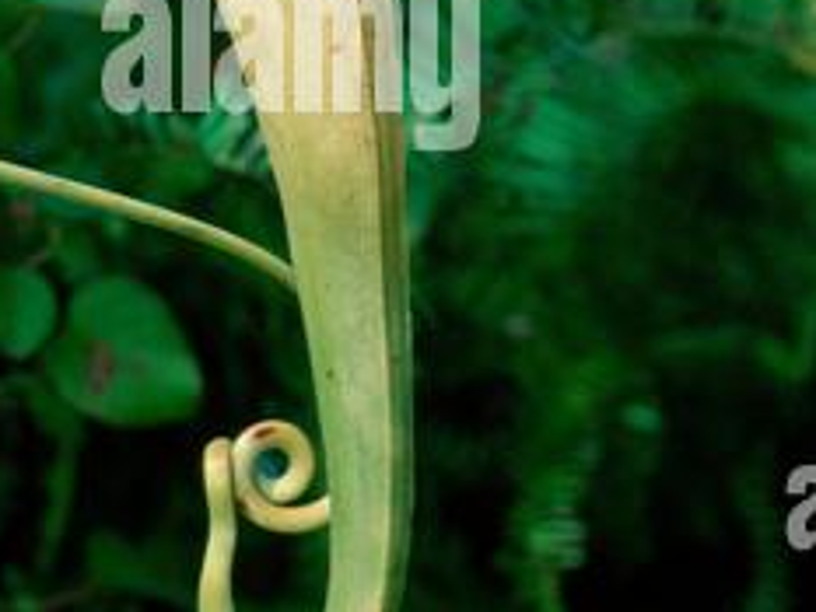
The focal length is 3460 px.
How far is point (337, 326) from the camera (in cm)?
47.7
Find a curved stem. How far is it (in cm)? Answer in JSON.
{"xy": [96, 204], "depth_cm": 48.0}
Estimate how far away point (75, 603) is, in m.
0.608
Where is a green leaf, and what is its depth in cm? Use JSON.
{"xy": [127, 358], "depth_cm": 56.5}
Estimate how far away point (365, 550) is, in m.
0.474
